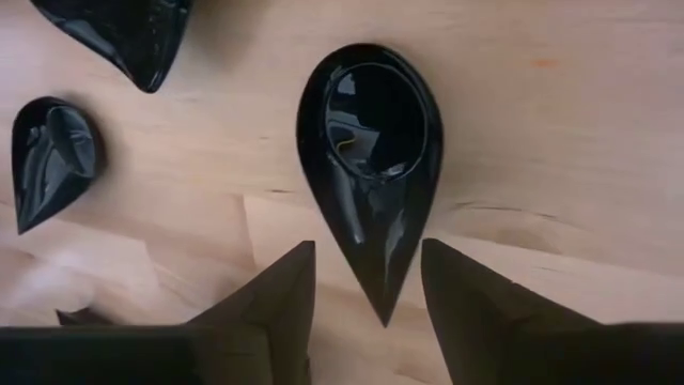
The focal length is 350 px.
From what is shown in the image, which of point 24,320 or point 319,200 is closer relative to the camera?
point 319,200

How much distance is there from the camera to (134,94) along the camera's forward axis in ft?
0.515

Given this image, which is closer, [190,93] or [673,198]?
[673,198]

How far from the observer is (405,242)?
12.4 cm

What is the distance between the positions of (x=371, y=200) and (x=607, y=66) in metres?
0.078

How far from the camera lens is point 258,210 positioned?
0.164 metres

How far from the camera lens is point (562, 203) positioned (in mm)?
115

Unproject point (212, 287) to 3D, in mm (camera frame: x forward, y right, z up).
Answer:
(206, -77, -55)

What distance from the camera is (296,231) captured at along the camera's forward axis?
0.533ft

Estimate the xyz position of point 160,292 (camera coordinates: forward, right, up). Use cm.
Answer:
(23.0, -12.0, -6.5)

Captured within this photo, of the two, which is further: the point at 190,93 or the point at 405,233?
the point at 190,93

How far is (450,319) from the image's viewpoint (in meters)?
0.084

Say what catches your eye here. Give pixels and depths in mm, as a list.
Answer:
- teardrop plate (368, 139): 117 mm

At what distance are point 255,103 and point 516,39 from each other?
0.093m

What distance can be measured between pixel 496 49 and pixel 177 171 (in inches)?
5.79

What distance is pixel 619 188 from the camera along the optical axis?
0.106 meters

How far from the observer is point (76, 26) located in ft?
0.376

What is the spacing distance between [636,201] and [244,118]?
0.140 metres
